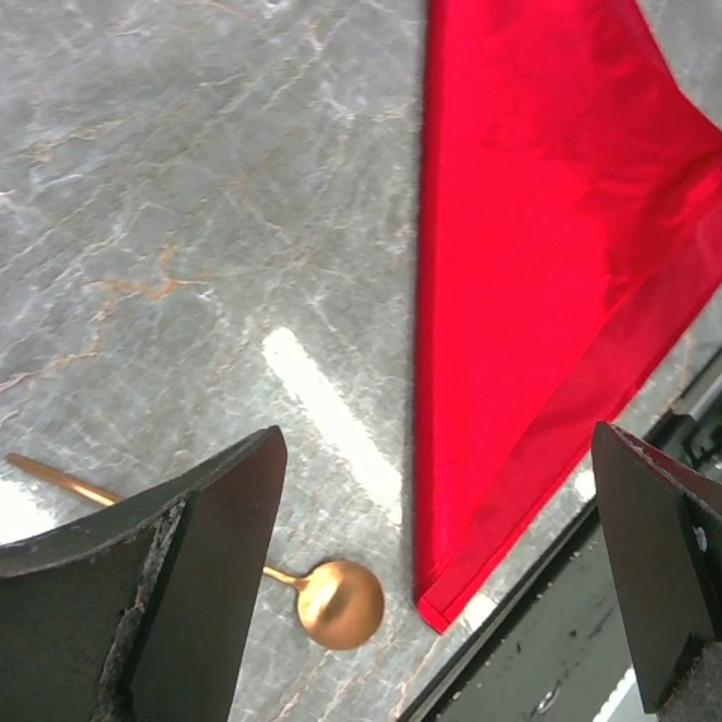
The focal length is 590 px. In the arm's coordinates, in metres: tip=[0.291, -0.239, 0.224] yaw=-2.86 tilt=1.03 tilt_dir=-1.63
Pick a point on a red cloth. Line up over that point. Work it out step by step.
Red cloth: at (582, 229)
Spot straight below the gripper: (260, 419)
Error right in the picture ~ 0.246 m
Error up in the picture ~ 0.143 m
Picture right, in the arm's axes = (cos(yaw), sin(yaw)) = (cos(-2.86), sin(-2.86)) = (-0.961, -0.278)
Picture up, in the arm's axes = (-sin(yaw), cos(yaw)) = (0.278, -0.961)
Move = error right * picture right + error up * picture up = 0.246 * (-0.961, -0.278) + 0.143 * (0.278, -0.961) = (-0.197, -0.206) m
New position = tip + move = (0.291, -0.239) + (-0.197, -0.206) = (0.094, -0.445) m
Length of the move = sqrt((-0.197)**2 + (-0.206)**2) = 0.285 m
Lined up already (within 0.02 m)? 0.285 >= 0.02, so no
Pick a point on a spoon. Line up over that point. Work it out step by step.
Spoon: at (339, 597)
Spot straight below the gripper: (260, 419)
Error right in the picture ~ 0.042 m
Error up in the picture ~ -0.103 m
Picture right, in the arm's axes = (cos(yaw), sin(yaw)) = (cos(-2.86), sin(-2.86)) = (-0.961, -0.278)
Picture up, in the arm's axes = (-sin(yaw), cos(yaw)) = (0.278, -0.961)
Move = error right * picture right + error up * picture up = 0.042 * (-0.961, -0.278) + (-0.103) * (0.278, -0.961) = (-0.069, 0.087) m
New position = tip + move = (0.291, -0.239) + (-0.069, 0.087) = (0.222, -0.152) m
Length of the move = sqrt((-0.069)**2 + 0.087**2) = 0.111 m
Lined up already (within 0.02 m)? 0.111 >= 0.02, so no
